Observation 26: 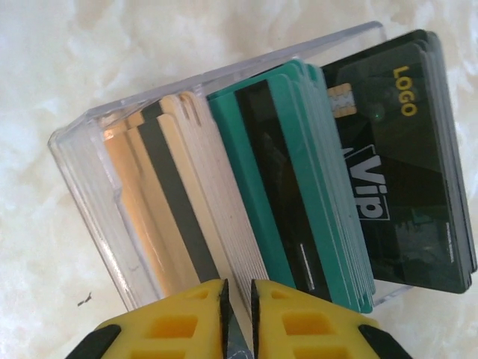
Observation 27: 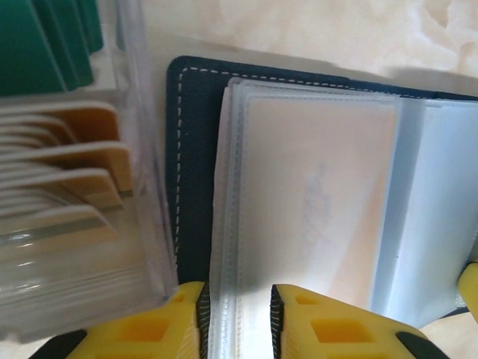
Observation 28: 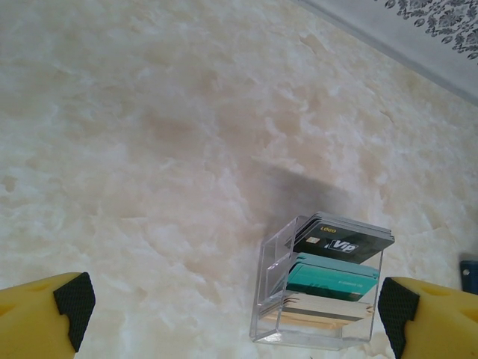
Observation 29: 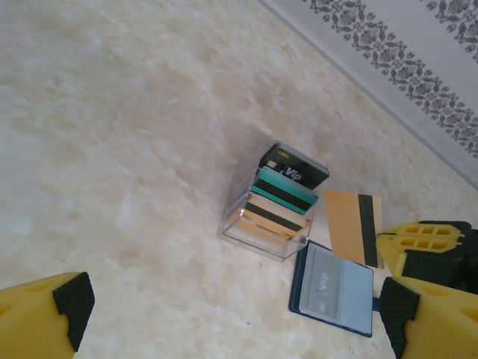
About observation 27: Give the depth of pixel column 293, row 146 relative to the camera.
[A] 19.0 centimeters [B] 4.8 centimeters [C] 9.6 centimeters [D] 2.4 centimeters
C
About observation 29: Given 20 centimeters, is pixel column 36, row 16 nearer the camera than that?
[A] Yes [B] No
B
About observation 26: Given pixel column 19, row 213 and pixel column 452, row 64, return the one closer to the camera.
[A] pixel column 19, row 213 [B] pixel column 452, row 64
A
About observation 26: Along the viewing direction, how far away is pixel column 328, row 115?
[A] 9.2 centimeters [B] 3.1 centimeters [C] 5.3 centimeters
A
